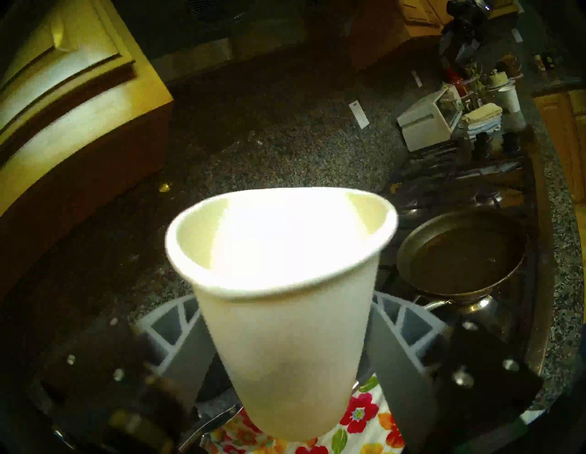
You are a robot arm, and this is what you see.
From where the camera sits, does pixel x=297, y=365 lie nearer than pixel x=506, y=305? Return a boolean.
=> true
Is pixel x=340, y=397 at a shallower depth than pixel x=130, y=281? Return a boolean.
=> true
Pixel x=408, y=20 and pixel x=297, y=365: distance? (in inches)
=> 44.3
What's nearer the camera in this picture, pixel x=337, y=400 or pixel x=425, y=257?
=> pixel x=337, y=400
What distance is there between pixel x=340, y=397 and pixel x=425, y=257? (in inches)
=> 14.7
Tell me how far into the scene pixel x=408, y=20 sits, measured from the camera. (in inches)
=> 26.5
How far would I have to move to get from pixel x=506, y=305 to pixel x=337, y=400 in a straight line? (in inches)
=> 12.0
